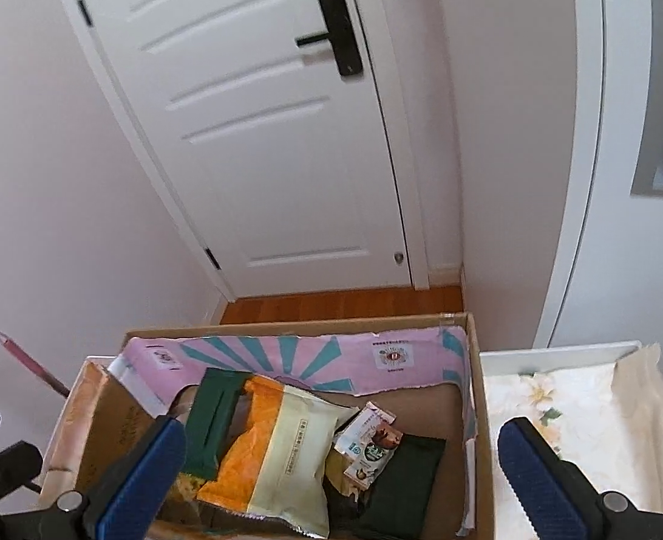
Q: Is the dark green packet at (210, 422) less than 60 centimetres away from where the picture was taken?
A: yes
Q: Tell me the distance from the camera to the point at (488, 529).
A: approx. 14.4 centimetres
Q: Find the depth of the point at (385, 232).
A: approx. 125.4 centimetres
